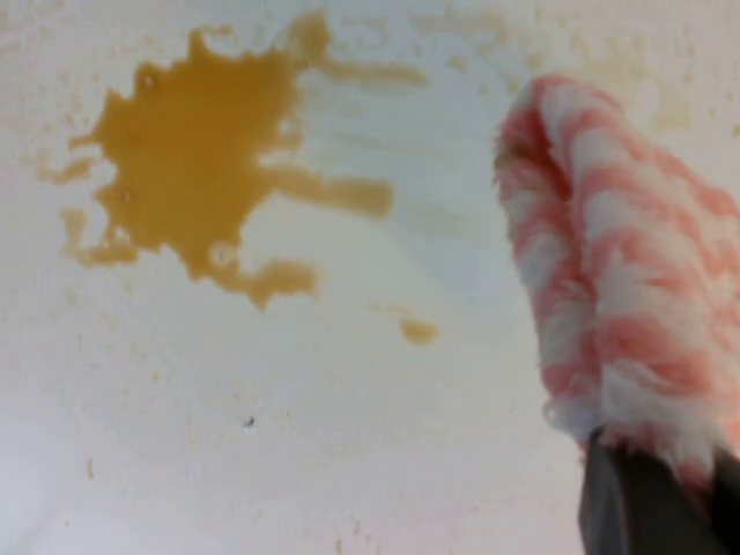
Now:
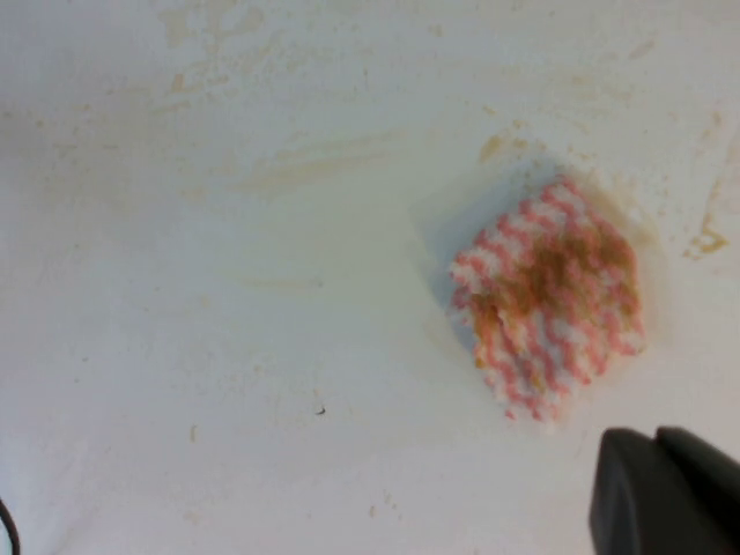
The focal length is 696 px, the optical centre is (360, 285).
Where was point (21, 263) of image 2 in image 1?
out of view
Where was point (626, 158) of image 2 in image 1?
[625, 9]
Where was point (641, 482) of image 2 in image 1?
on the gripper
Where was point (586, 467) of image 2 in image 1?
hidden
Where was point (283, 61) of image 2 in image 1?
out of view
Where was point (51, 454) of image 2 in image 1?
out of view
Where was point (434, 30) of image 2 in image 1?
out of view
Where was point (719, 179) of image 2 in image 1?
out of view
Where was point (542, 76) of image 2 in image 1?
out of view
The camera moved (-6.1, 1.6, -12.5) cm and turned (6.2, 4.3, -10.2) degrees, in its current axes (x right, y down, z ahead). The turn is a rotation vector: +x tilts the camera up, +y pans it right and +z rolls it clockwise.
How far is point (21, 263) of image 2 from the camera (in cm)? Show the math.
In image 1: out of view, so can't triangulate
Depth by eye ≈ 46.9 cm
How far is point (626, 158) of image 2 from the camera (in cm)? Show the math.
In image 1: (625, 9)
Lens distortion: small
Without the rotation = (625, 9) rotated by (-6.2, -4.3, 10.2) degrees = (595, 142)
Disparity in x = 595 - 626 = -31 px
Pixels from centre = 595 - 360 = 235 px
Depth = (focal length × move right - pixels from centre × move ahead) / disparity = (696 × (-6.1) - 235 × (-12.5)) / (-31) = (-4245.6 - (-2937.5)) / (-31) = -1308.1 / (-31) = 42.2 cm
